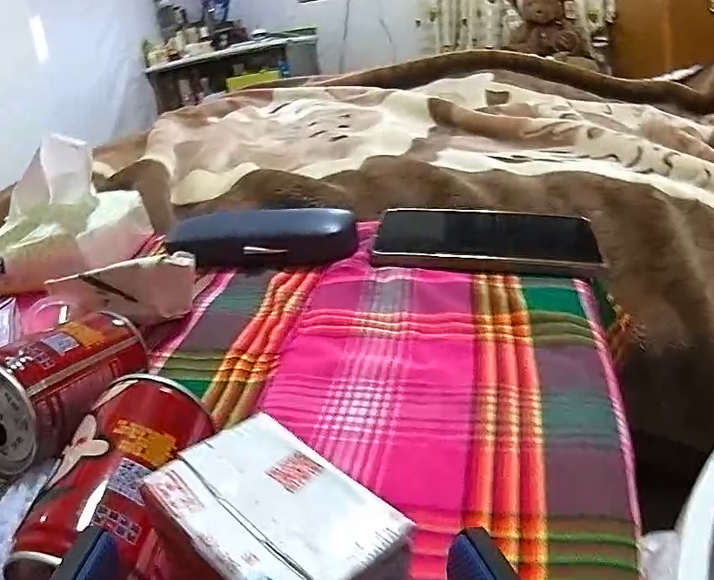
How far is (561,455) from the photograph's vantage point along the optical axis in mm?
194

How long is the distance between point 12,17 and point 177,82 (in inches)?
38.16

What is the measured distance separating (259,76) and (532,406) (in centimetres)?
235.5

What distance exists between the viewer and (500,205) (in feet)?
1.75

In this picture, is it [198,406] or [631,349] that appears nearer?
[198,406]

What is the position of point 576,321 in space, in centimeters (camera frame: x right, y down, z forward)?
(11.9, 1.3, 27.5)

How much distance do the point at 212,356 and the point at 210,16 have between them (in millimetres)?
2680

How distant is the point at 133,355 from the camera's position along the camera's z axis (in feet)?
0.74

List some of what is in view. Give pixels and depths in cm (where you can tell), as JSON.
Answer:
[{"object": "phone", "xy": [482, 240], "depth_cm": 35.4}, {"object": "brown blanket", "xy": [640, 189], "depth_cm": 54.7}, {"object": "dark glasses case", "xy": [266, 231]}]

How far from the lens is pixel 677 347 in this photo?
464mm

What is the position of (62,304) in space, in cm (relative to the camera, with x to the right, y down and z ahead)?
(-17.3, 0.3, 28.6)

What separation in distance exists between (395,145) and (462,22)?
1855mm

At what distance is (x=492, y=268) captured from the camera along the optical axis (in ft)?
1.10

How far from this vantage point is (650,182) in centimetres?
56.3

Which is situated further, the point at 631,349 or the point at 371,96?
the point at 371,96

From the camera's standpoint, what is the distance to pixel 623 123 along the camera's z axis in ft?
3.34

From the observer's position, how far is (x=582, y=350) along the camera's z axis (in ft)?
0.83

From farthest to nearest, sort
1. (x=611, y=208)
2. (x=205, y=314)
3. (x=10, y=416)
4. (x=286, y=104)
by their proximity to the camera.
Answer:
(x=286, y=104) > (x=611, y=208) > (x=205, y=314) > (x=10, y=416)
